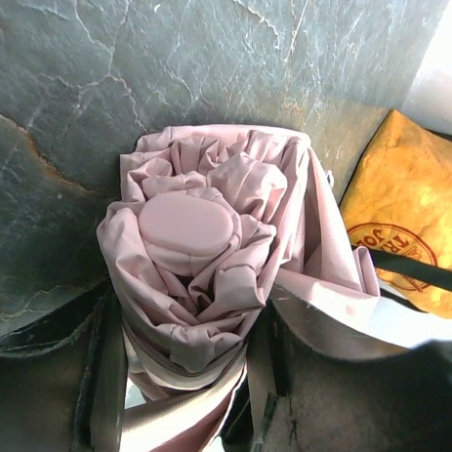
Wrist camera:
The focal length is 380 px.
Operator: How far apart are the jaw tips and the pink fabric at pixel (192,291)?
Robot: It's 4.8 cm.
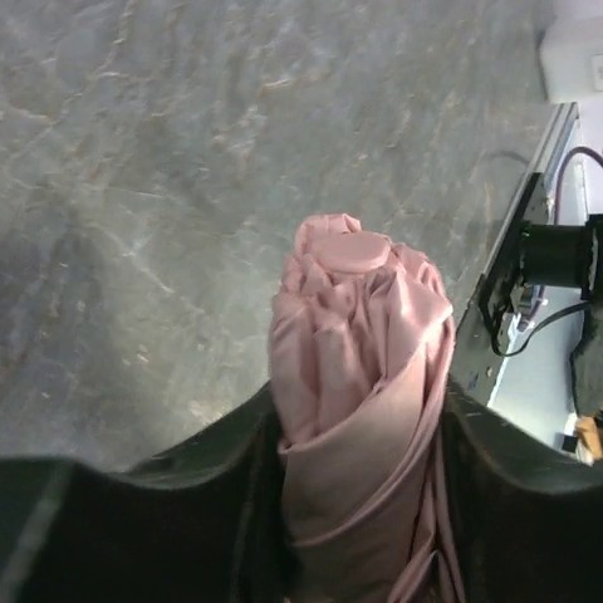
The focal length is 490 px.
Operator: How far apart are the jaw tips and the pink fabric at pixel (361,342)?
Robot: It's 4.6 cm.
